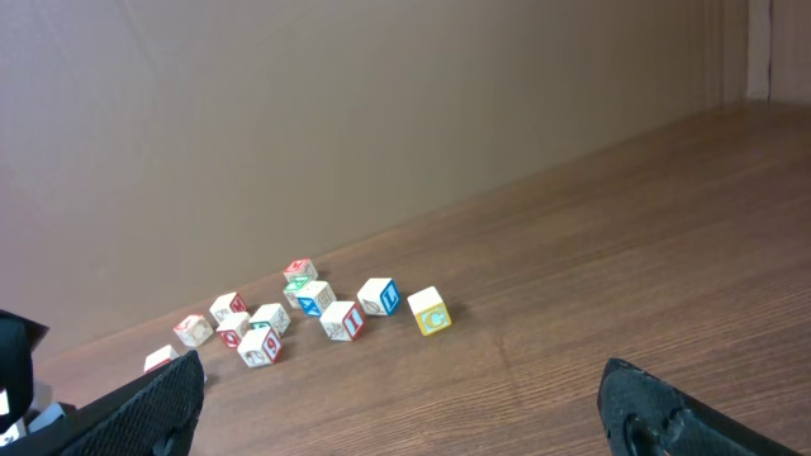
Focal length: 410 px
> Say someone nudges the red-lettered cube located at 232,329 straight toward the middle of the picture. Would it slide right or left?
right
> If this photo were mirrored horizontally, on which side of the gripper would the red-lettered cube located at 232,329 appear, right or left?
right
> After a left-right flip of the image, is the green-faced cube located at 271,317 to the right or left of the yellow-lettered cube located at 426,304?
right
